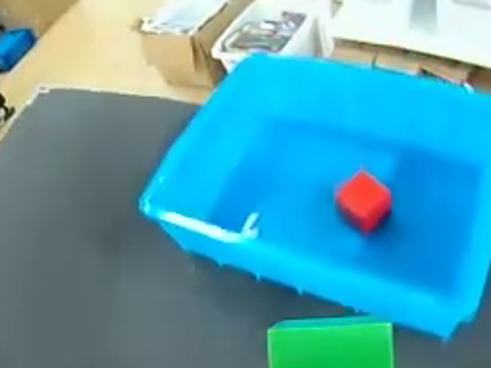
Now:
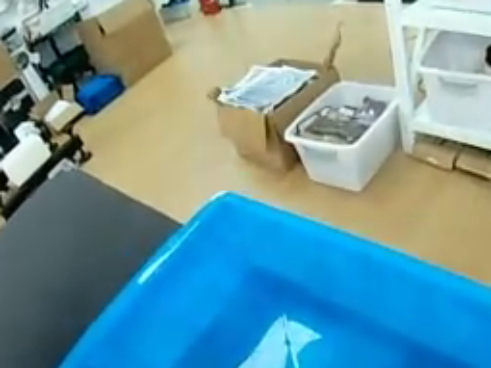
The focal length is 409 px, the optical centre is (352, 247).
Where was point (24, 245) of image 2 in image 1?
[23, 162]
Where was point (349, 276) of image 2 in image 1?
[357, 101]
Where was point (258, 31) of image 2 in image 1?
out of view
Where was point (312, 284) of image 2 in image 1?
[323, 116]
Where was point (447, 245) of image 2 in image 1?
hidden
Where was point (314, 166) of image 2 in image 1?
hidden
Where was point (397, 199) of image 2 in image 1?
hidden
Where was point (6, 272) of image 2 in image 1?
[10, 189]
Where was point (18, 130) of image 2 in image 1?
out of view
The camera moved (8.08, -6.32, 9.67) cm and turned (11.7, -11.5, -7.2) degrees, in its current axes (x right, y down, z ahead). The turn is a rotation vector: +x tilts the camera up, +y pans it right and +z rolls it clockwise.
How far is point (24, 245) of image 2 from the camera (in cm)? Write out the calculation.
Match in image 1: (23, 162)
Lens distortion: too large to triangulate
Depth ≈ 37.5 cm
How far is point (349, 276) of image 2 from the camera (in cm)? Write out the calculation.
Match in image 1: (357, 101)
Lens distortion: too large to triangulate
Depth ≈ 22.6 cm
